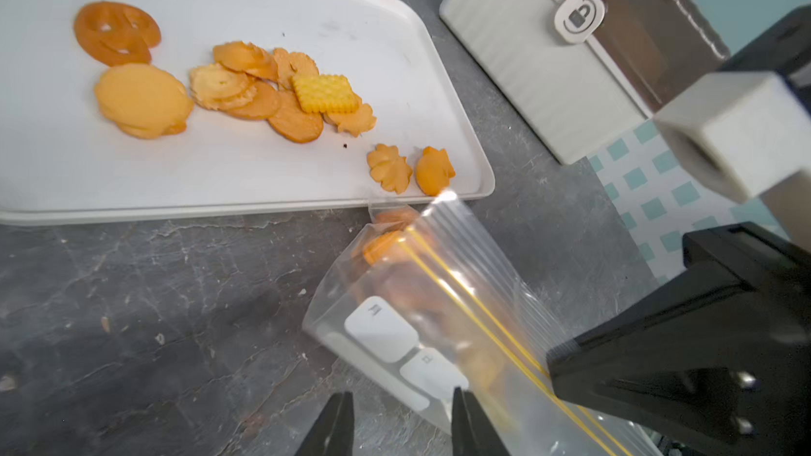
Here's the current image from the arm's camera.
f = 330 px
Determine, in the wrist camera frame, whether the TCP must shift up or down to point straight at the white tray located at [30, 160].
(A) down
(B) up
(B)
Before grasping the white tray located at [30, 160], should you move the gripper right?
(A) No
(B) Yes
(A)
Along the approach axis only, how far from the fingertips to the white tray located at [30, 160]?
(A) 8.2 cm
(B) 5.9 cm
(A)
